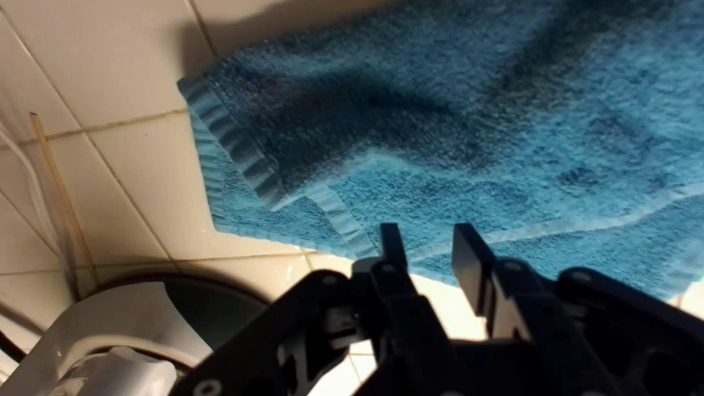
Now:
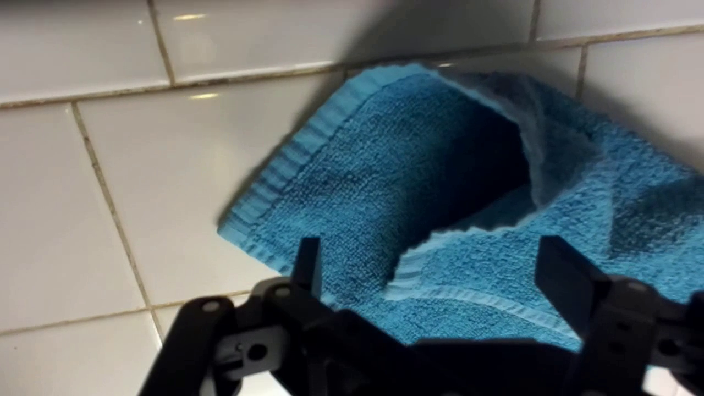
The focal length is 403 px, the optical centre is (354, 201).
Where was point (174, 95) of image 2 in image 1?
out of view
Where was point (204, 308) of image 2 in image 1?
on the gripper
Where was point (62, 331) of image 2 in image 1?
[172, 124]
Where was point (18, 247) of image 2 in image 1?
[123, 36]
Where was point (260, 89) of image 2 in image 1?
out of view
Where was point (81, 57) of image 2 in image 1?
out of view
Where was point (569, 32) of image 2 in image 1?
out of view
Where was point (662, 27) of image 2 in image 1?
out of view
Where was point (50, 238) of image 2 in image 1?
[143, 25]
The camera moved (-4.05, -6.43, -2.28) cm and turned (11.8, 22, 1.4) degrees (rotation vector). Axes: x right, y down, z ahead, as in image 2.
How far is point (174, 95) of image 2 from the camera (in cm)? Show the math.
Same point in image 1: out of view, so can't triangulate
Depth ≈ 16.9 cm
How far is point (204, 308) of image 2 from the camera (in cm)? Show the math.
Same point in image 1: it moves with the camera, so can't triangulate
Depth ≈ 10.5 cm
